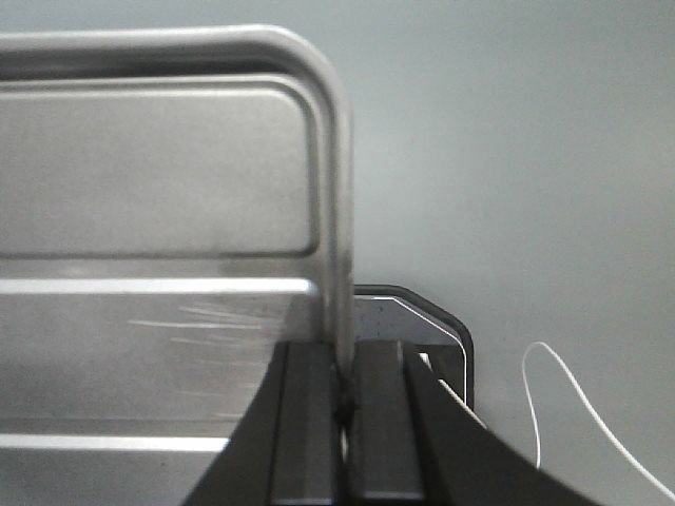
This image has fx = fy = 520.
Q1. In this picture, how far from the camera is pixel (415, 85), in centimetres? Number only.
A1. 94.1

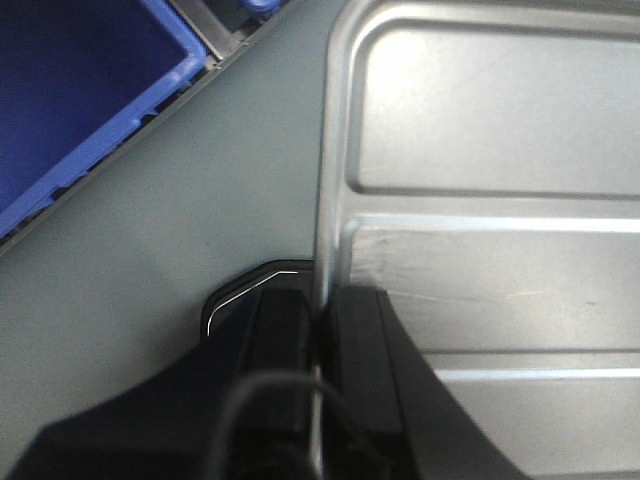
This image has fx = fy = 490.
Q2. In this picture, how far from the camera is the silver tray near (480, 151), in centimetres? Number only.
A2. 14.0

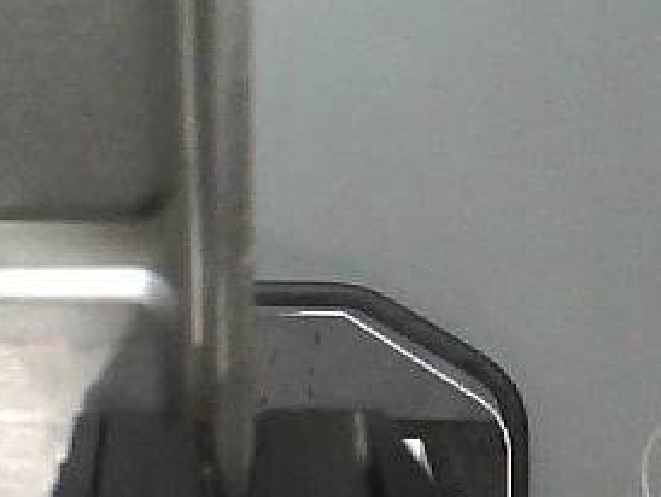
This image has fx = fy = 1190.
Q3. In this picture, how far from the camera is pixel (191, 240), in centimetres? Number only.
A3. 13.0

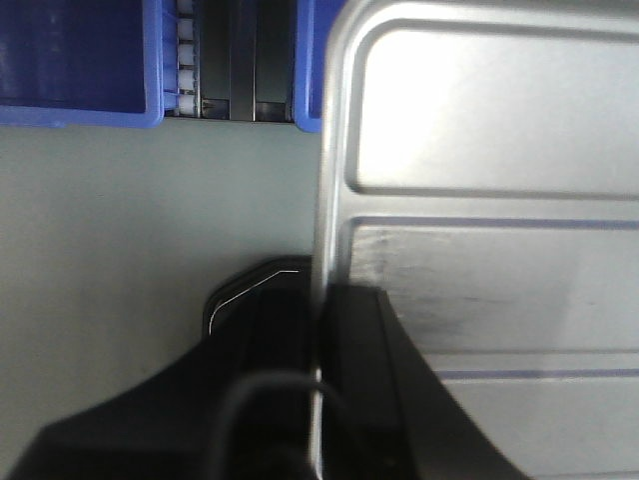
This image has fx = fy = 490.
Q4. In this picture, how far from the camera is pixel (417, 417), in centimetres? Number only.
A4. 7.2

